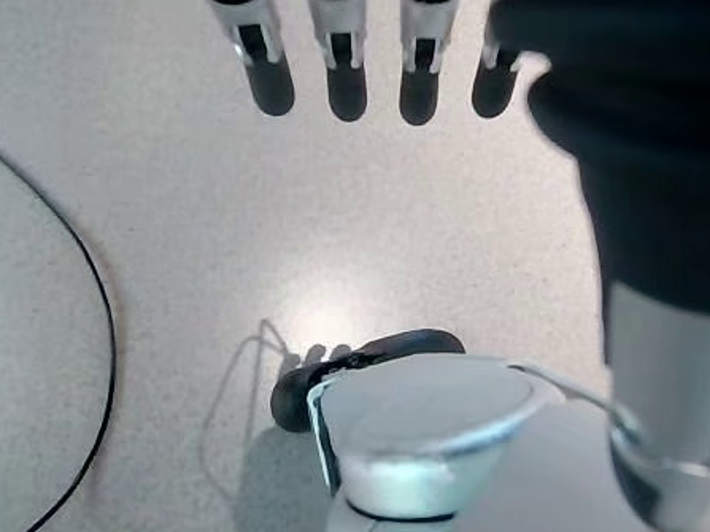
Question: How far from the camera would you say the spot at pixel (72, 42) is, in cm? Use a full sentence.
Answer: The camera sees the spot at pixel (72, 42) at a depth of 49.9 cm.

Question: What distance is the spot at pixel (199, 107) from the camera at, in cm? Use a full sentence.
Answer: The z-distance from the camera to the spot at pixel (199, 107) is 48.3 cm.

Question: Depth reading at the spot at pixel (286, 154), in cm? Use a full sentence.
Answer: The spot at pixel (286, 154) has a depth from the camera of 47.3 cm.

Question: Give me the range from the camera to the spot at pixel (466, 185). [cm] Use a full sentence.
Answer: Seen from the camera, the spot at pixel (466, 185) lies at a depth of 46.6 cm.

Question: Find the distance between the spot at pixel (145, 402) and the camera. [cm] Use a full sentence.
Answer: Measured from the camera, the spot at pixel (145, 402) is 42.0 cm away.

Question: I'd like the distance from the camera to the spot at pixel (423, 229). [cm] Use a full sentence.
Answer: Seen from the camera, the spot at pixel (423, 229) lies at a depth of 45.4 cm.

Question: Roughly how far is the spot at pixel (286, 154) from the spot at pixel (466, 185) in the actual scene, in cm? Use a full sentence.
Answer: The 3D distance between the spot at pixel (286, 154) and the spot at pixel (466, 185) comes to 17.2 cm.

